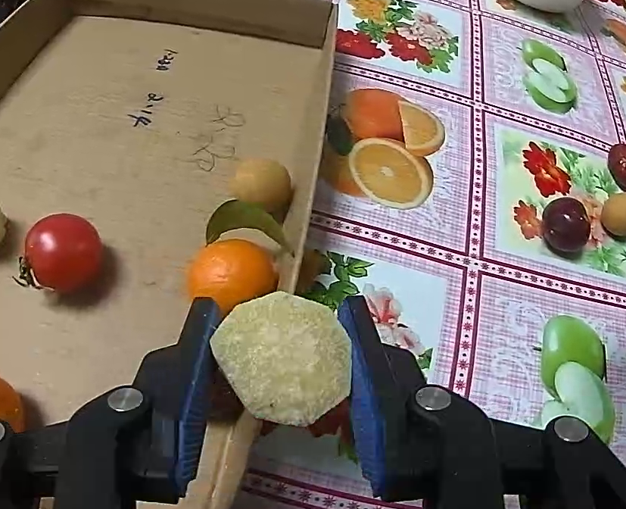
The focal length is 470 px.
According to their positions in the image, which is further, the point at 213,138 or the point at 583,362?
the point at 213,138

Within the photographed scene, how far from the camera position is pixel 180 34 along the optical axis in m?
0.279

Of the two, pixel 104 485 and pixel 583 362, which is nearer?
pixel 104 485

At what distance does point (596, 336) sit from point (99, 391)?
0.749 feet

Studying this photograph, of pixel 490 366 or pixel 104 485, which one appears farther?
pixel 490 366

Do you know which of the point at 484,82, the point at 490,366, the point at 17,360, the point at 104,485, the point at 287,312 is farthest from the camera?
the point at 484,82

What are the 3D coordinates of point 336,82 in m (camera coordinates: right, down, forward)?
(0.015, -0.105, 0.275)

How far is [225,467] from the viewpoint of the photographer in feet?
0.469

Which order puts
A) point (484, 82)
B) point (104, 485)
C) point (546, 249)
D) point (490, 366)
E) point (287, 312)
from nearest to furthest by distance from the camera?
point (104, 485)
point (287, 312)
point (490, 366)
point (546, 249)
point (484, 82)

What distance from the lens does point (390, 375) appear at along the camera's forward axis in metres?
0.092

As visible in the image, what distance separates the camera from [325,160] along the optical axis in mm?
242

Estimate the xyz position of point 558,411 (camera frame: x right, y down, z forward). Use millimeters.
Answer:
(111, 74, 184)

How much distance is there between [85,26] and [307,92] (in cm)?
17.3

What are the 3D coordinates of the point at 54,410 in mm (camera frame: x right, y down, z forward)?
(-98, 64, 155)

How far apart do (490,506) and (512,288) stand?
0.568 ft

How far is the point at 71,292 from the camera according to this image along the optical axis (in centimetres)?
18.0

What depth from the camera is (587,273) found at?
0.223 meters

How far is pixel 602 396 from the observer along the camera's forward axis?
0.187 meters

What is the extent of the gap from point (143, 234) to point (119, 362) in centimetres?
6.0

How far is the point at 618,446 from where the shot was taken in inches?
6.83

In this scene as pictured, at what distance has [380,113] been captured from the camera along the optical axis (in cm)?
26.6

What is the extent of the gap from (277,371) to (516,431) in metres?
0.051

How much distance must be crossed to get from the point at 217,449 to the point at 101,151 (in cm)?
15.8
